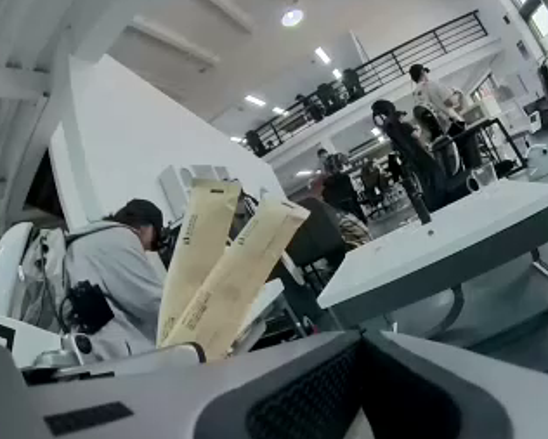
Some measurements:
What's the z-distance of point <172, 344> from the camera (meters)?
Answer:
0.19 metres
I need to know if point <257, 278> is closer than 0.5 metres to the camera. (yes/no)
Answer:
Yes
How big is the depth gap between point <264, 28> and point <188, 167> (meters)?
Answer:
2.77 metres
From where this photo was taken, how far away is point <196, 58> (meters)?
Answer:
6.39 metres
